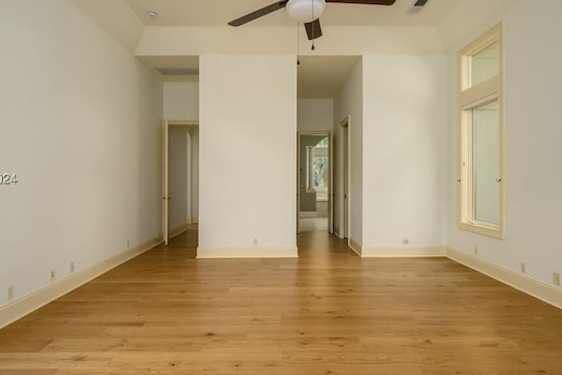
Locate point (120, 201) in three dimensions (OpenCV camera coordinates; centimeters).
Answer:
(-242, 21, 443)

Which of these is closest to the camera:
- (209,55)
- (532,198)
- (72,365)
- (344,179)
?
(72,365)

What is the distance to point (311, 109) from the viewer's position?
7.07 metres

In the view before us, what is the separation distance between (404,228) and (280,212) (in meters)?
2.02

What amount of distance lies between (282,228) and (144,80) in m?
3.56

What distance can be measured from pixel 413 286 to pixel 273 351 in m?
2.07

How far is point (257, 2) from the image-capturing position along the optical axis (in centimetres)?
385

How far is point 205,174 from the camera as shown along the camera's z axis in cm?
474

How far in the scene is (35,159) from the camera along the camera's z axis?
111 inches

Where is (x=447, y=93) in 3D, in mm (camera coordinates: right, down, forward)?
(2677, -1509, 4708)

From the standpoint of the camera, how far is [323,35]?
4.50 metres

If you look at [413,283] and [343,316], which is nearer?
[343,316]

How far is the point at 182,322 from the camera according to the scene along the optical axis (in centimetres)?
258

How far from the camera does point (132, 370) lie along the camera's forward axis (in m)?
1.93

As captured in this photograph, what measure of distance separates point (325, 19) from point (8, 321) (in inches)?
197

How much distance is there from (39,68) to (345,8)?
3654mm

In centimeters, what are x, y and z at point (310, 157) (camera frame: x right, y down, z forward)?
(138, -141, 1363)

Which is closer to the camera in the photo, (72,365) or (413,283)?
(72,365)

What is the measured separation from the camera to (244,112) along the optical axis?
4.73 metres

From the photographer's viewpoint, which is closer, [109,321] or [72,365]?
[72,365]

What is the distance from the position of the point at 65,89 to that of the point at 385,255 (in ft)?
15.9

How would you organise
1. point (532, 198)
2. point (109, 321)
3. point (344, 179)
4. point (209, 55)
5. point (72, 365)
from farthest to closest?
1. point (344, 179)
2. point (209, 55)
3. point (532, 198)
4. point (109, 321)
5. point (72, 365)

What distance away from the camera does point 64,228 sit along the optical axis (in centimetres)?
322
